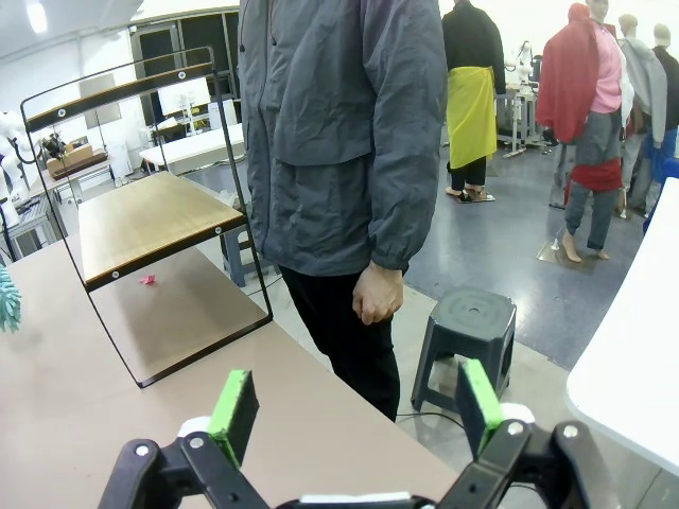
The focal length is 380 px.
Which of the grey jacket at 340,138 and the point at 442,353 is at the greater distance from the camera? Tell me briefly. The farther one is the point at 442,353.
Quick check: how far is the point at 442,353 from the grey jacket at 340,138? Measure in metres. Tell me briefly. They're about 1.13m apart.
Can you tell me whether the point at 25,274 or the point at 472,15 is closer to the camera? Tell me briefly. Going with the point at 25,274.
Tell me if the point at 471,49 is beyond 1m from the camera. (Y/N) Y
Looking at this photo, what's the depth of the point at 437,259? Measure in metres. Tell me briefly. 2.21m from the camera.
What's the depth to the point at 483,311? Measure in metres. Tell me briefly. I'd estimate 1.18m.
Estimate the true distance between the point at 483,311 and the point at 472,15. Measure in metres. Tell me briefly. The distance is about 2.17m.
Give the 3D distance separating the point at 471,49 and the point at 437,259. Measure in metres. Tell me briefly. Approximately 1.52m.
